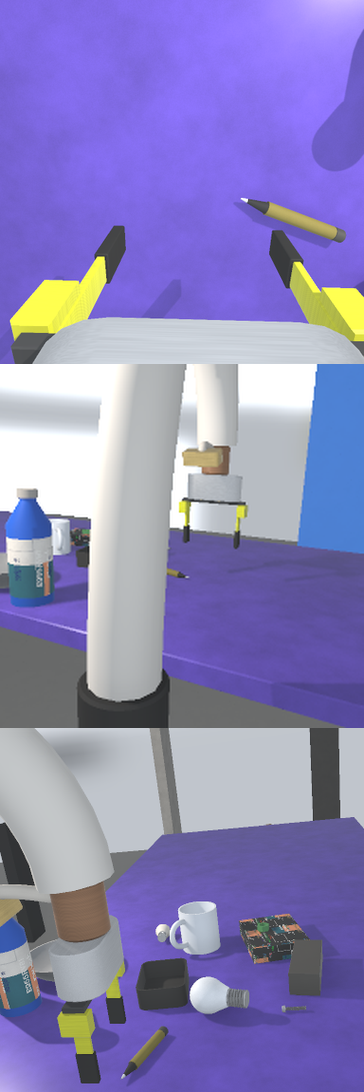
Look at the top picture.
> Is the marker seen at (298, 220) more than 40 centimeters from where the picture was taken?
no
> For the point at (116, 107) and the point at (4, 243), whose distance to the camera is larger?
The point at (4, 243) is the more distant one.
> What distance is there between the marker seen at (298, 220) and the point at (167, 186)?
Roughly 12.4 centimeters in a straight line.
> Guess how far the point at (84, 111) is from the lens.
Estimated at 22.2 centimeters.
> Find the distance between the point at (217, 60) and the camera.
Depth: 20.5 centimeters.
